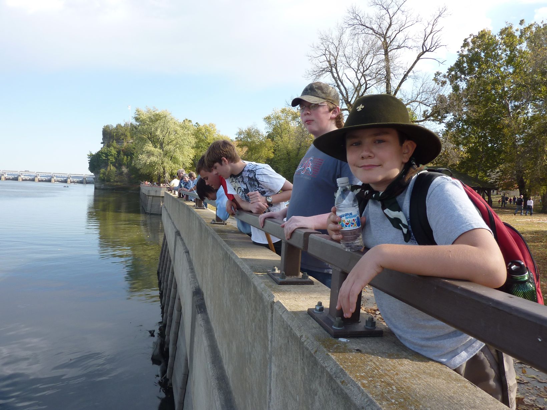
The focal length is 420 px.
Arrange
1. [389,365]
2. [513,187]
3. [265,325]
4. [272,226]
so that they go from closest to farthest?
[389,365], [265,325], [272,226], [513,187]

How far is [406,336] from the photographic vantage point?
1.64 m

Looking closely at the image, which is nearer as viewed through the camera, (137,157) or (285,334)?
(285,334)

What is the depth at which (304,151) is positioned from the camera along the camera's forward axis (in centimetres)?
5419

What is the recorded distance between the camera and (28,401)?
8.93 meters

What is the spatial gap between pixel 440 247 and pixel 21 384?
36.3 feet

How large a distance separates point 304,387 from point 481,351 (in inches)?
28.1

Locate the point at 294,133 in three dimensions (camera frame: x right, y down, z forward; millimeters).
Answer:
(2983, -10403, 61312)

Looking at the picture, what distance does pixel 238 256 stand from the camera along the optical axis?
343 centimetres

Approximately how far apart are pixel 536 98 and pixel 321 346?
32.4 m

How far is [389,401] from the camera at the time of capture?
124 centimetres

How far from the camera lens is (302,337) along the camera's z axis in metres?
1.74

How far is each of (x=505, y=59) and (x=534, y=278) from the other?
139ft

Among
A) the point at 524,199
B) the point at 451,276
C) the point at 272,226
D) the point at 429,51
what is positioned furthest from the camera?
the point at 524,199

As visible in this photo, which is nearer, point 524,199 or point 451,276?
point 451,276

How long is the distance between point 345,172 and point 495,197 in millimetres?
84394

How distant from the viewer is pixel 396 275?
1356mm

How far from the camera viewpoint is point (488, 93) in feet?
119

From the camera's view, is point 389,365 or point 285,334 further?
point 285,334

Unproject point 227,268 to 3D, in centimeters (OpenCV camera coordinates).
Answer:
(-41, 57, 376)

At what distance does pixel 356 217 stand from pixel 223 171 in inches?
123

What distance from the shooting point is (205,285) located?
17.8 ft

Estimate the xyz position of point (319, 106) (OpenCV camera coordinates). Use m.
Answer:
(0.36, -0.78, 3.31)
